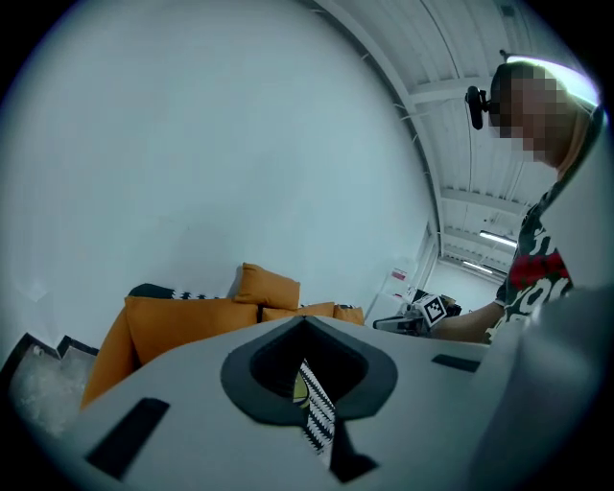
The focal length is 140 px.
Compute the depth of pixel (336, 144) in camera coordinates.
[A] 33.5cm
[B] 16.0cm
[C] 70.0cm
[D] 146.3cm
[C]

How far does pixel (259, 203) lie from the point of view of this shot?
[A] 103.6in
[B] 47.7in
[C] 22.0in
[C]

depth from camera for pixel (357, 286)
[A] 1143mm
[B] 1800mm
[A]

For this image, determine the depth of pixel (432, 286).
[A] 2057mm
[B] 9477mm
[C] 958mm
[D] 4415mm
[D]

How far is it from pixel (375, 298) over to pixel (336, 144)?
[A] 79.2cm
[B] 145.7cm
[B]

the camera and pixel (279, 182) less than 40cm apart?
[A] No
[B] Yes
[A]

